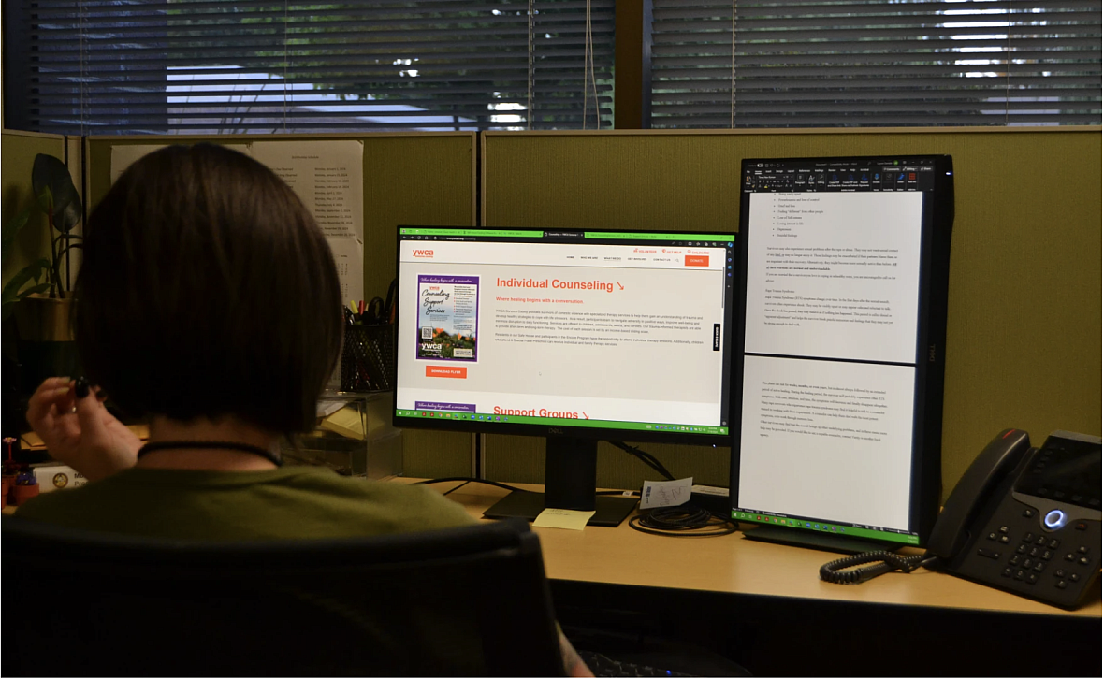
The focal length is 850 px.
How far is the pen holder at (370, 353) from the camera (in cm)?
153.7
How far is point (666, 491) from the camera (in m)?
1.374
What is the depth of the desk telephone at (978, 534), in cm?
108.0
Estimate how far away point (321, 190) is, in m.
1.617
